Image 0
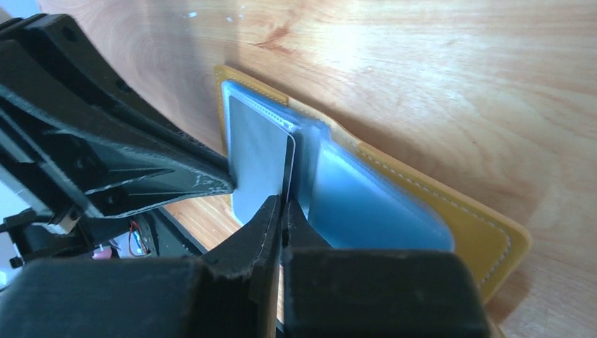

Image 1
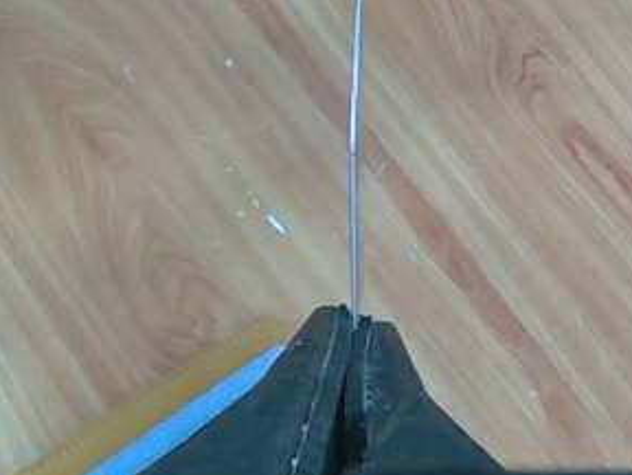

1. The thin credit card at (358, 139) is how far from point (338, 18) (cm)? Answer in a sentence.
Between point (338, 18) and the thin credit card at (358, 139), the distance is 6.0 cm.
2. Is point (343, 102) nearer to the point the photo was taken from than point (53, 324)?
no
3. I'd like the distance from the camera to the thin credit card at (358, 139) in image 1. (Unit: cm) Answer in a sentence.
By my estimate, the thin credit card at (358, 139) in image 1 is 37.6 cm from the camera.
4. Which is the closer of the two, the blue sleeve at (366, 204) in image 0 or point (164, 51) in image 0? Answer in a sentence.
Between point (164, 51) in image 0 and the blue sleeve at (366, 204) in image 0, the nearer to the camera turns out to be the blue sleeve at (366, 204) in image 0.
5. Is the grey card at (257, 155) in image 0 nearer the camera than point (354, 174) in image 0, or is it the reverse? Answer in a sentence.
Looking at the grey card at (257, 155) in image 0 and point (354, 174) in image 0, the camera sits closer to point (354, 174) in image 0.
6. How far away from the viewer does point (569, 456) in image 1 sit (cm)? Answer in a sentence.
The distance from the camera to point (569, 456) in image 1 is 34.7 cm.
